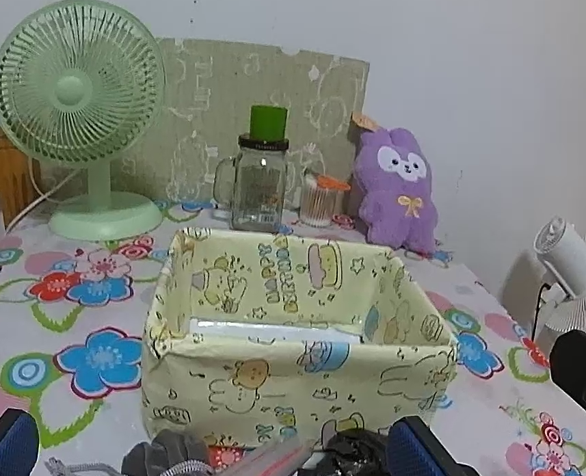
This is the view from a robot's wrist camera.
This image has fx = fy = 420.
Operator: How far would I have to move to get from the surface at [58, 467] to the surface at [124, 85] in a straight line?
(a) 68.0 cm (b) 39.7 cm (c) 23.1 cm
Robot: (b)
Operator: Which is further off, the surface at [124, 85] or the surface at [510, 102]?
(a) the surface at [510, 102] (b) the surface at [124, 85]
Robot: (a)
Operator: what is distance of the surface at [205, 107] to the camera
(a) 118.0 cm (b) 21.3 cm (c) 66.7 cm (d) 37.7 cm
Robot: (c)
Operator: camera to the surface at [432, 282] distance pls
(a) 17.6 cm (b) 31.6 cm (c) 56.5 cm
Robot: (c)
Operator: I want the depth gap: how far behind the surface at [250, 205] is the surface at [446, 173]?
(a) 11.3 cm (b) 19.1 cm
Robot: (b)
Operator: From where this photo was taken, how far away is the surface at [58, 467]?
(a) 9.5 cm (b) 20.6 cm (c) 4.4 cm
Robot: (b)
